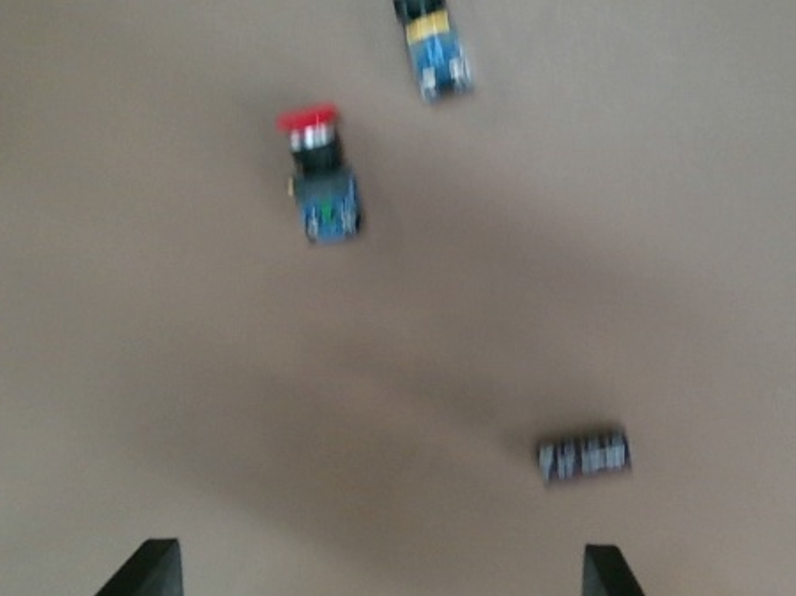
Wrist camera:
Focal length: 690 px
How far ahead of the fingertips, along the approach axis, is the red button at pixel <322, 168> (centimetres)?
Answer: About 27 cm
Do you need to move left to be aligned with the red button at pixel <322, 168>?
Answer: Yes
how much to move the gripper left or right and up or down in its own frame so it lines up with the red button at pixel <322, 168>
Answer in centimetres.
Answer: 5 cm left, 12 cm up
